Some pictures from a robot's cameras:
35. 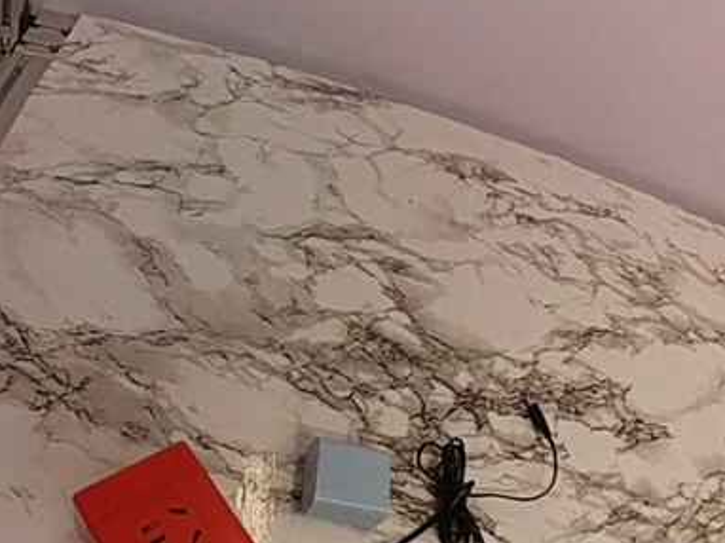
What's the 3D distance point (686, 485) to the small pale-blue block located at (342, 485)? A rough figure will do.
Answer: Best guess: 30 cm.
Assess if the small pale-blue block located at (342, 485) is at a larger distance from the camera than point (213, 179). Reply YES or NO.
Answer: NO
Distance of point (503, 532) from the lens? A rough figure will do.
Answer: It's 37 cm away.
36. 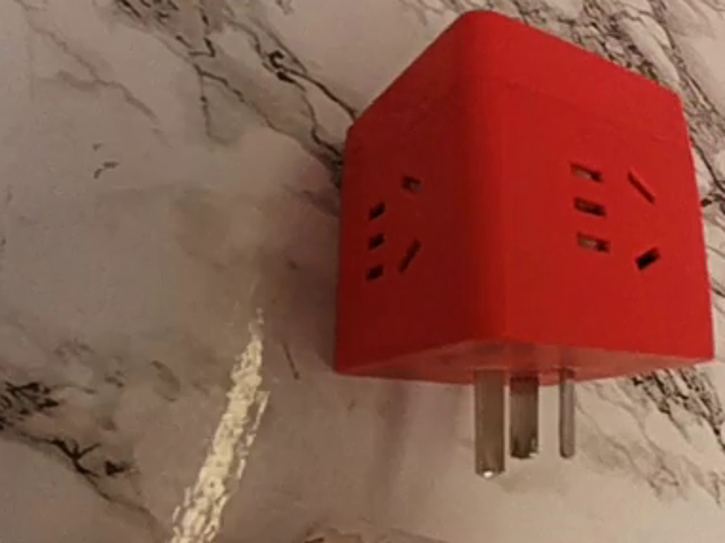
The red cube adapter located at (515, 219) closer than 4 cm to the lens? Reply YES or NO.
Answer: NO
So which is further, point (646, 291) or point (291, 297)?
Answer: Point (291, 297) sits farther back.
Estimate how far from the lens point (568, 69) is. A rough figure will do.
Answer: Roughly 11 cm from the viewpoint.
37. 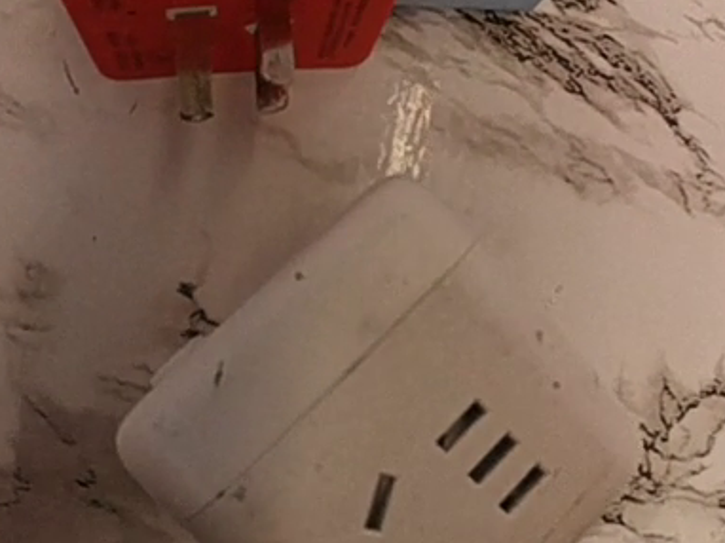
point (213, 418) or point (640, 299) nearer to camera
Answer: Should be point (213, 418).
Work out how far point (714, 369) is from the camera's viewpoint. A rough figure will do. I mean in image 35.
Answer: 55 cm, roughly.
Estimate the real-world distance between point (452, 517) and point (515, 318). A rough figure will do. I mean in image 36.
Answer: The distance is about 7 cm.
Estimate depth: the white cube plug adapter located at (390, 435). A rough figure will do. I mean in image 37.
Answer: 8 cm, roughly.
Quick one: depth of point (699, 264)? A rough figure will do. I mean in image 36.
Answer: That's 11 cm.
